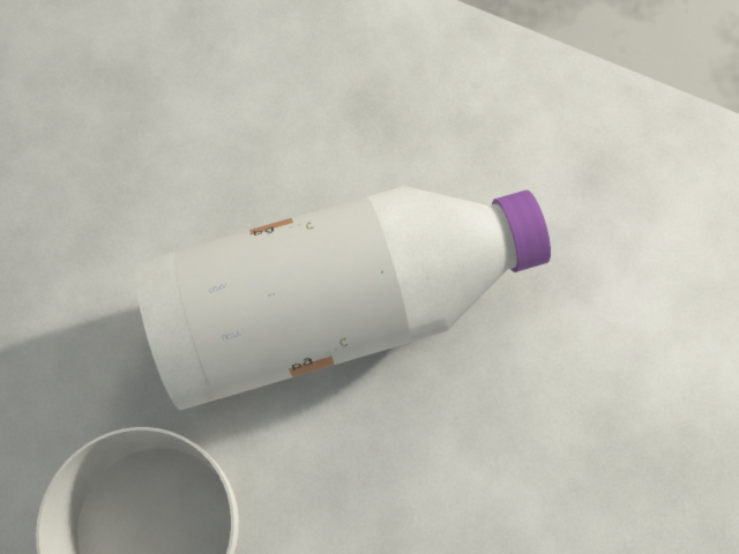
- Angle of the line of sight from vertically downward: 16°
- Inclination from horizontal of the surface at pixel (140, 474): 0°
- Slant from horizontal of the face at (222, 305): 7°
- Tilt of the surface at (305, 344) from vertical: 37°
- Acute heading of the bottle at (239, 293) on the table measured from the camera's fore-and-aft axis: 75°
